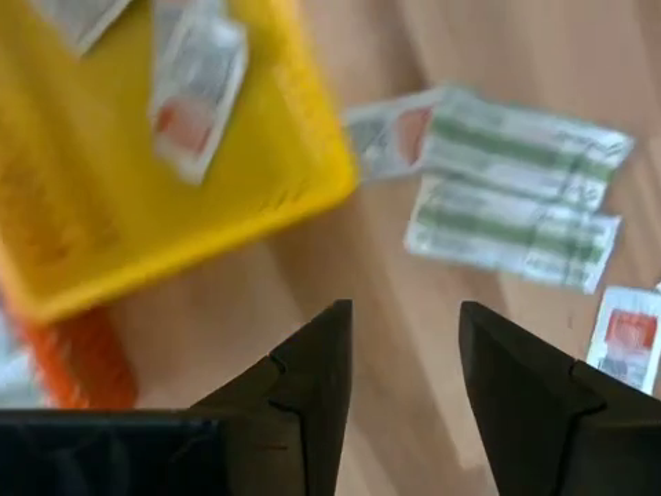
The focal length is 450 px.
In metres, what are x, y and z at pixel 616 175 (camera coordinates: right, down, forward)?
(0.123, -0.031, 0.181)

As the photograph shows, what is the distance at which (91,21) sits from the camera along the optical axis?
0.607ft

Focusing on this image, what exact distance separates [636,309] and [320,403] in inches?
7.19

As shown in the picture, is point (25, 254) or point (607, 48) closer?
point (25, 254)

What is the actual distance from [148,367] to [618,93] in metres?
0.238

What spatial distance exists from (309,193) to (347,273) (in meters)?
0.066

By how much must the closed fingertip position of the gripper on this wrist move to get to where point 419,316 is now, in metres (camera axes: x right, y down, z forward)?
(0.020, 0.010, 0.088)

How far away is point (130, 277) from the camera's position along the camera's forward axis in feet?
0.476

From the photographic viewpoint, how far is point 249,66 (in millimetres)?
188

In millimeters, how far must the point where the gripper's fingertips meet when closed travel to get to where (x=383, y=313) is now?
89

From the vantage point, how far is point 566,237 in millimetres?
184

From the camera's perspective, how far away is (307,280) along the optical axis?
0.198 metres

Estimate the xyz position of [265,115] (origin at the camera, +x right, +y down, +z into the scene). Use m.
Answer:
(-0.027, -0.056, 0.191)

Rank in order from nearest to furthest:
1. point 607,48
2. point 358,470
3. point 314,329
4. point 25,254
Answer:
point 314,329, point 25,254, point 607,48, point 358,470

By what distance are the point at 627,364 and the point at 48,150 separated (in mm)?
259

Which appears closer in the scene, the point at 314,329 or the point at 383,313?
the point at 314,329

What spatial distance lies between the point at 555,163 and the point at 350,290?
4.07 inches

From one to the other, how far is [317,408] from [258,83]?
6.17 inches

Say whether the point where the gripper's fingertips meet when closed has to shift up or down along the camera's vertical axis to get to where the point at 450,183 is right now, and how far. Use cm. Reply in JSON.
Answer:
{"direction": "up", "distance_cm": 4.7}

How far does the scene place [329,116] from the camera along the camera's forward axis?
135mm

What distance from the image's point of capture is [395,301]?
19.6 cm

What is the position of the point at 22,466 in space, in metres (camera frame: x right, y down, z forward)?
(-0.024, 0.017, 0.037)

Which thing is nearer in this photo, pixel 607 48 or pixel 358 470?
pixel 607 48

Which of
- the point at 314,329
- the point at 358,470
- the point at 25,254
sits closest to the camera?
the point at 314,329

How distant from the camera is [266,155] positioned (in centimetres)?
19.2

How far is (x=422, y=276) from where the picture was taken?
0.193 m

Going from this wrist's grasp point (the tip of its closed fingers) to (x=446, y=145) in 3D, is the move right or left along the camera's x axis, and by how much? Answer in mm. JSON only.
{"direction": "right", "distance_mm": 30}
